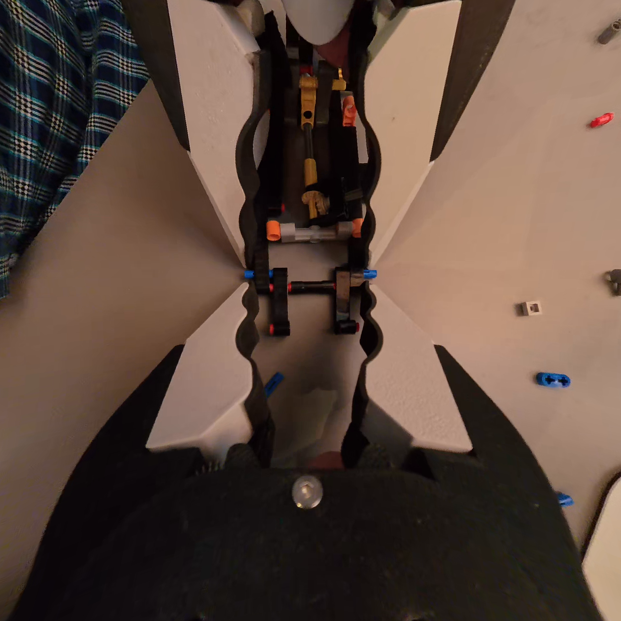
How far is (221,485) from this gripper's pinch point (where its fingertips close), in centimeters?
11.5

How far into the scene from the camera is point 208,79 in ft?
0.27

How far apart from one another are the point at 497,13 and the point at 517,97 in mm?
149

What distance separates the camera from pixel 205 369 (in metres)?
0.08

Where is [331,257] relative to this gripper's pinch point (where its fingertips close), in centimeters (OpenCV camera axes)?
(1.2, -1.7, 0.5)

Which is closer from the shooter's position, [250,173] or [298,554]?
[298,554]

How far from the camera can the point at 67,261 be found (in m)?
0.16

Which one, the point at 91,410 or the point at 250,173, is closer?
the point at 250,173

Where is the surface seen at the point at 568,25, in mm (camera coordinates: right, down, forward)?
(175, -194, 177)

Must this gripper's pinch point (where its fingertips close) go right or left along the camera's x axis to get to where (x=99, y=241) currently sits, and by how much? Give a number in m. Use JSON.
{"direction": "left", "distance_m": 0.128}

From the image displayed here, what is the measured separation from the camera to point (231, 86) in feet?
0.27

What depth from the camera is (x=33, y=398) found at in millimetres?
145

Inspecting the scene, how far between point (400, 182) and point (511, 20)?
7.65 inches

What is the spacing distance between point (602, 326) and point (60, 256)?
322 millimetres

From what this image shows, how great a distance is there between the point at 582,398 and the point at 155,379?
21.3 cm

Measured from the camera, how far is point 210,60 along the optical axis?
7.9 centimetres

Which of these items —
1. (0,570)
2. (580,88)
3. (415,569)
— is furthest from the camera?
(580,88)

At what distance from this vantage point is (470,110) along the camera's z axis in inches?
6.67

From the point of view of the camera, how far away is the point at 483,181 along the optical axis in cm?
16.3

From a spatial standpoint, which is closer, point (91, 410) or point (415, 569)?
point (415, 569)

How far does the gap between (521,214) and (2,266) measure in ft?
0.95

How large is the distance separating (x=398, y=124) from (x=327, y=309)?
92mm

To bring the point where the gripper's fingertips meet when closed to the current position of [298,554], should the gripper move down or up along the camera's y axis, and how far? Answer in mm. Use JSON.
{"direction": "down", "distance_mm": 54}

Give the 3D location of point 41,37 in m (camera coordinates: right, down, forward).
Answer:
(-0.138, -0.140, 0.134)

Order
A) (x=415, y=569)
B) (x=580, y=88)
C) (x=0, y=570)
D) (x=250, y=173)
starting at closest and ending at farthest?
(x=415, y=569) → (x=250, y=173) → (x=0, y=570) → (x=580, y=88)

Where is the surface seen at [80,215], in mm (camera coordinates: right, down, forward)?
(-140, -58, 159)

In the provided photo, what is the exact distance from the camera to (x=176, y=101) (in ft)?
0.29
